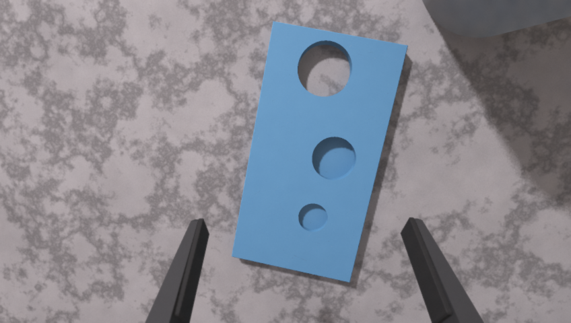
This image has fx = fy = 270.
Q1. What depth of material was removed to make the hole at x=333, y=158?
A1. Roughly 0.008 m.

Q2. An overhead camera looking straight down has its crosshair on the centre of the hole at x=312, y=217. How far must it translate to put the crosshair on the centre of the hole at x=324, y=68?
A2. Roughly 0.114 m.

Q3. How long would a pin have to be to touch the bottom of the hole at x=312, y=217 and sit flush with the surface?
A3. Roughly 0.005 m.

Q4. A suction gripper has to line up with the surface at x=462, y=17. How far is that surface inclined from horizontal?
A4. Roughly 81°.

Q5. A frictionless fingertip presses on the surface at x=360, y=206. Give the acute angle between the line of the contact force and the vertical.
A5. Roughly 0°.

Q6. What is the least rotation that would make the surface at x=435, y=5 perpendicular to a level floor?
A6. Roughly 9°.

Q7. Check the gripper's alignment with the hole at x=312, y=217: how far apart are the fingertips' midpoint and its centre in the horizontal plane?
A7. Roughly 0.024 m.

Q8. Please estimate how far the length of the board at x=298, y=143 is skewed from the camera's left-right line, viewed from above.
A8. Roughly 79°.

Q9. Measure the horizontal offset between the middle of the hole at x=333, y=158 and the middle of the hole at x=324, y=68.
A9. Roughly 0.067 m.

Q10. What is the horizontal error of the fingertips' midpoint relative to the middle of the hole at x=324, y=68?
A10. Roughly 0.092 m.

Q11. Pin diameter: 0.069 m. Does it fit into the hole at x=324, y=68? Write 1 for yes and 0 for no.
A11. 0

